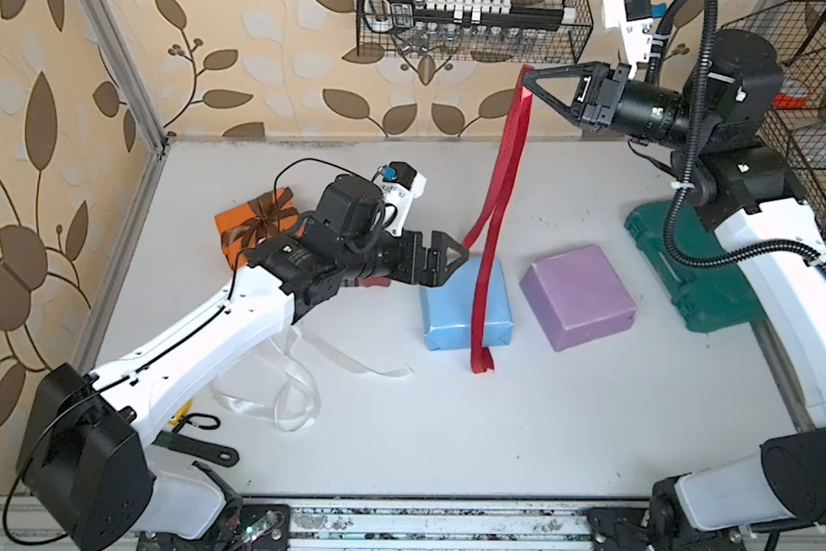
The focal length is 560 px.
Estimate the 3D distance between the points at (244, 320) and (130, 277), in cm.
61.4
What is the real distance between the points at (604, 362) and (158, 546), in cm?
71.8
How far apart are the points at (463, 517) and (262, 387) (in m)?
0.356
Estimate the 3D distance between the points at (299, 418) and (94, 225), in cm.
51.9
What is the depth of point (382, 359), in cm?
91.4
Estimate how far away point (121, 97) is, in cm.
113.4
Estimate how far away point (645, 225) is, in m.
1.019
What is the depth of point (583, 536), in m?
0.761
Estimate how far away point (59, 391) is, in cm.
42.7
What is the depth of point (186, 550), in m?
0.681
